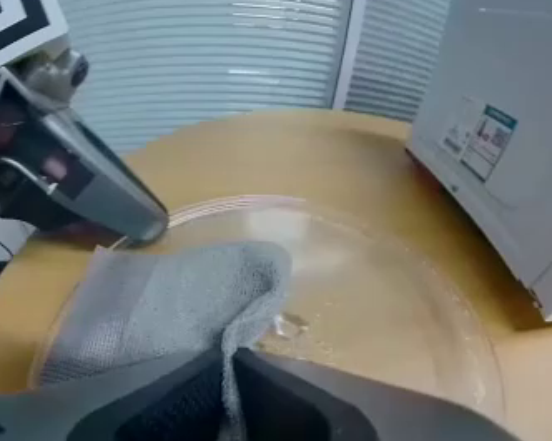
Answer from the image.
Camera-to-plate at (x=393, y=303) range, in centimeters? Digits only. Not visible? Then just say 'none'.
15.9

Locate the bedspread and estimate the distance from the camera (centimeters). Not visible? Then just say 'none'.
none

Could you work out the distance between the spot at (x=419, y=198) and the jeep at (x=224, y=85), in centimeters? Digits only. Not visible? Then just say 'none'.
none

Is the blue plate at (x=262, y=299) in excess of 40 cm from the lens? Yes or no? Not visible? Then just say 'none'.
none

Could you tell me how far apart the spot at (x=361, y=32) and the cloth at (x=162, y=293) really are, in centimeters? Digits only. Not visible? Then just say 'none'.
71.4

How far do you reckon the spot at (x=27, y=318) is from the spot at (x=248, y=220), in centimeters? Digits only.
16.9

